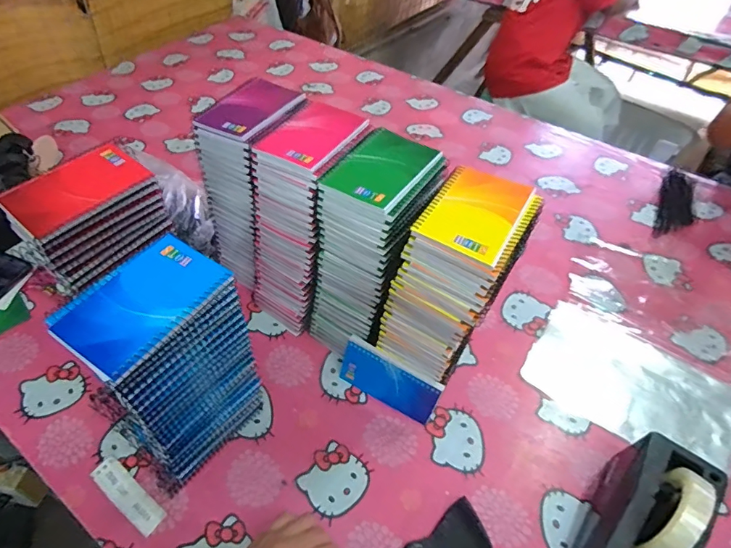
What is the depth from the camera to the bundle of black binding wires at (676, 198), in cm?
89.5
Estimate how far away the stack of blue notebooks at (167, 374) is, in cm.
46.9
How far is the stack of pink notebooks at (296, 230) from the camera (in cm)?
63.4
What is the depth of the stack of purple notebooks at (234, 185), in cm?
67.1
